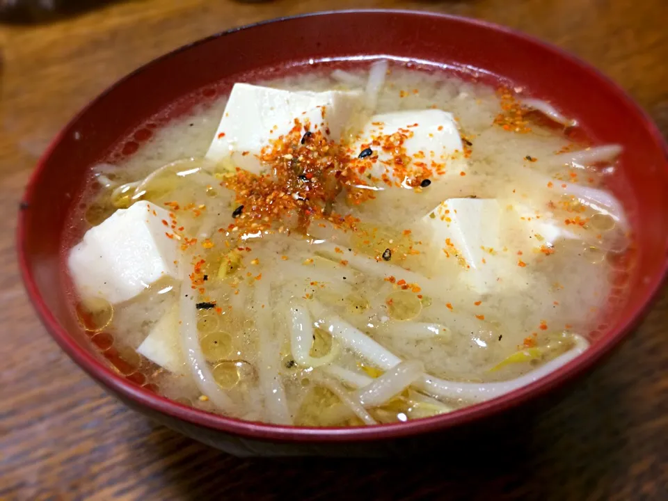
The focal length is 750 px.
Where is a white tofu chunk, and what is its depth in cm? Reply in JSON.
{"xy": [275, 120], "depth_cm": 13.3}
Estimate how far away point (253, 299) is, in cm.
11.4
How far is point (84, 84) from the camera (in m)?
0.175
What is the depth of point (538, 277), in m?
0.113
